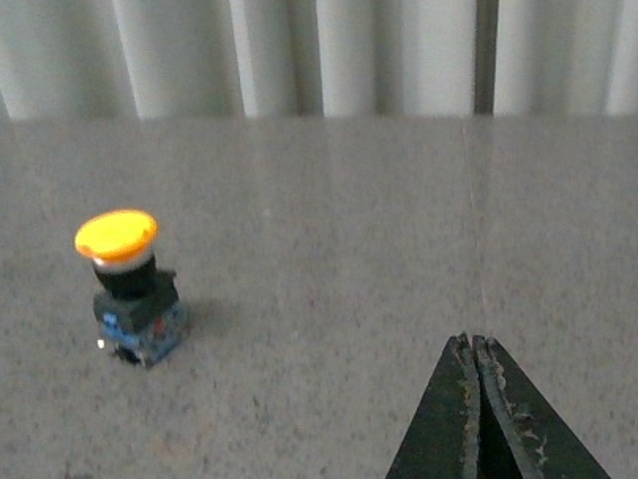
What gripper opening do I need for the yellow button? 0.038 m
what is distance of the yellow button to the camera 0.304 m
